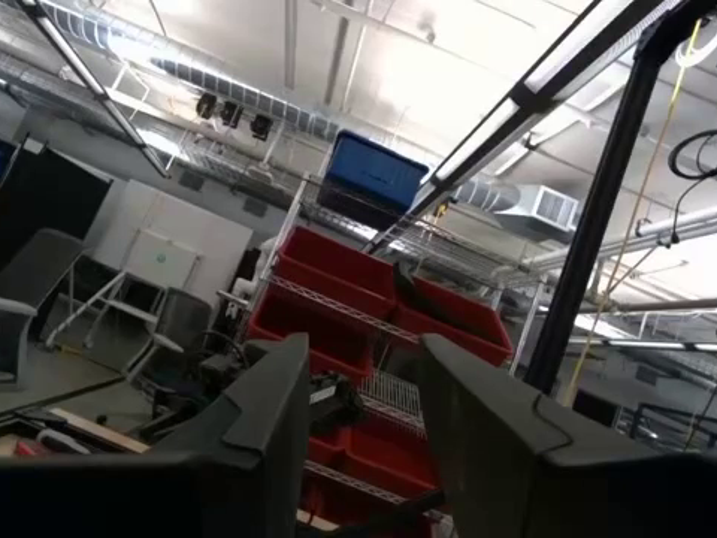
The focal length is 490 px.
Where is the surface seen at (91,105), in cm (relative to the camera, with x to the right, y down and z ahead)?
(-271.3, -166.4, 471.3)

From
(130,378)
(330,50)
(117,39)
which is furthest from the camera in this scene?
(117,39)

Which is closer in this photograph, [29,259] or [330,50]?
[29,259]

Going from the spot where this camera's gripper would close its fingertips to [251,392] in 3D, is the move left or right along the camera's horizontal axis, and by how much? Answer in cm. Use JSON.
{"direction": "left", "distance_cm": 1.9}

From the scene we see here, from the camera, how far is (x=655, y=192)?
10.879ft

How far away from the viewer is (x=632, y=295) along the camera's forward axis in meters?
4.074

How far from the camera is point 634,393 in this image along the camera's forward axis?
4587mm

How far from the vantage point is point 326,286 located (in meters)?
2.078

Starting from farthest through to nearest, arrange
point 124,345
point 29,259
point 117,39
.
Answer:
point 124,345
point 117,39
point 29,259

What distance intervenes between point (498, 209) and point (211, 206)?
3.021 m

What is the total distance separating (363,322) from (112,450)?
1.422 meters

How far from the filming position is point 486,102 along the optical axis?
129.12 inches

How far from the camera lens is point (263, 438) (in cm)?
6.1

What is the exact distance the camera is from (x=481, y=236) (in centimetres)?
395.3

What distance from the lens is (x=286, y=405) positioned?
0.236ft

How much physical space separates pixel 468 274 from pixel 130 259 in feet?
10.818

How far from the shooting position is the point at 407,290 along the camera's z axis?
2203mm

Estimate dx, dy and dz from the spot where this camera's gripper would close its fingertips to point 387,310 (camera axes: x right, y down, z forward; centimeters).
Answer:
(11.9, 15.9, 200.9)

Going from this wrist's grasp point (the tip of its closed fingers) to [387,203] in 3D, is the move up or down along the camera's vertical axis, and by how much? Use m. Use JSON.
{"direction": "up", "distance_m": 0.319}

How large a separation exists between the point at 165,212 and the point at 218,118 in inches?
46.10

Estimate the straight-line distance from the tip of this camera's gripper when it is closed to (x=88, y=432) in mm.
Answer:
817

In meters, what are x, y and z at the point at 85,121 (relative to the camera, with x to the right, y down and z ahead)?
(-2.872, -1.550, 4.875)

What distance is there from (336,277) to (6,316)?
1.314 meters

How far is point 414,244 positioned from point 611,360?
2303 millimetres

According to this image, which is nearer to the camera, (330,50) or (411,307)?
(411,307)

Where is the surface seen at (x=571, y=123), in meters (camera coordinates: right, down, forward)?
(1.332, -0.917, 3.138)

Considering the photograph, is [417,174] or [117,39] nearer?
[417,174]
